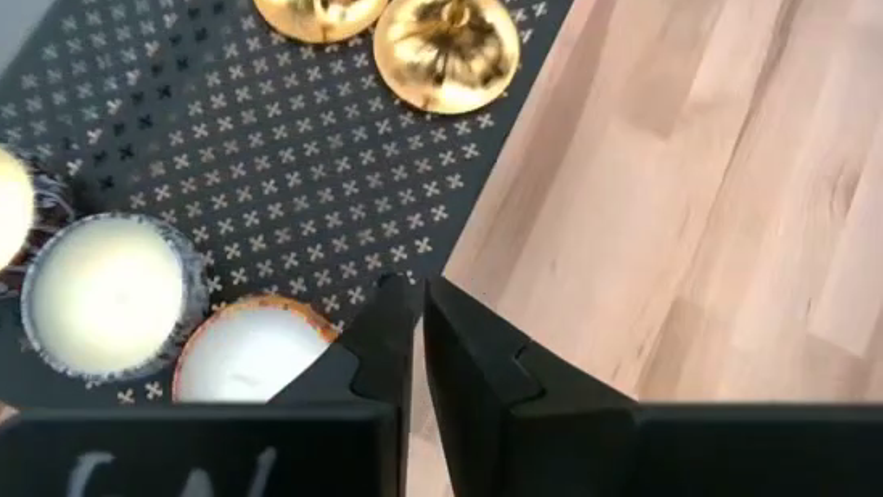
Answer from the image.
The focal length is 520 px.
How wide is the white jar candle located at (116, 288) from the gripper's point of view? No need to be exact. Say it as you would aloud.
sixty-four millimetres
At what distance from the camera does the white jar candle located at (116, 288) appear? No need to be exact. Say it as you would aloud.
one hundred eighty-six millimetres
